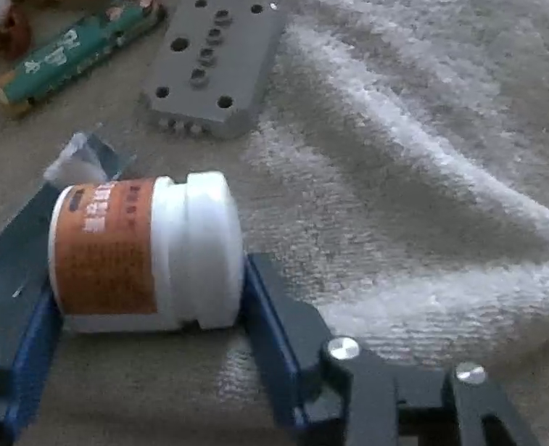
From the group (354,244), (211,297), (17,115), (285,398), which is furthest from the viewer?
(17,115)

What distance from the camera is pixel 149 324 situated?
0.10 m

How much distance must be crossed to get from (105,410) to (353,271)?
77mm

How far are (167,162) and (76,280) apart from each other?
0.191 feet

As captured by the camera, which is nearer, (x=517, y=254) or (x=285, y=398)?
(x=285, y=398)

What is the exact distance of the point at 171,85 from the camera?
149mm

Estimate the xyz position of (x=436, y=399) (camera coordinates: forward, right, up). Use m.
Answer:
(0.079, 0.034, -0.035)

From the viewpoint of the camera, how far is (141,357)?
0.361ft

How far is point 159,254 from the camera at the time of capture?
9.7 centimetres

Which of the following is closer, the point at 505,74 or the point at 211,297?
the point at 211,297

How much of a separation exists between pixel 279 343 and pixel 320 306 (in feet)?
0.12

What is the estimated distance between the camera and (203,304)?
10.3 cm

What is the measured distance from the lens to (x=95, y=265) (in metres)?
0.10

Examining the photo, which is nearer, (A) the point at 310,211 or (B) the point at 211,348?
(B) the point at 211,348

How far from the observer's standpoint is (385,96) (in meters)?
0.14

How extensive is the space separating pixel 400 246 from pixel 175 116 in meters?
0.09

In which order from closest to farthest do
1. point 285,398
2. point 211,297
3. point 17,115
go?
point 285,398
point 211,297
point 17,115

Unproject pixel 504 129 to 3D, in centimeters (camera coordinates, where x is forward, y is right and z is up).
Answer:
(13.9, 8.3, 2.8)

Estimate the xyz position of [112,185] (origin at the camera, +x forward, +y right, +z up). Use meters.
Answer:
(0.106, -0.041, 0.009)

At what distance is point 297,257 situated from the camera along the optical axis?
12.8 centimetres

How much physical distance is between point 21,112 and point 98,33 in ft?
0.15

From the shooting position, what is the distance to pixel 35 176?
140mm

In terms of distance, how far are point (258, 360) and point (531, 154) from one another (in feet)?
0.37
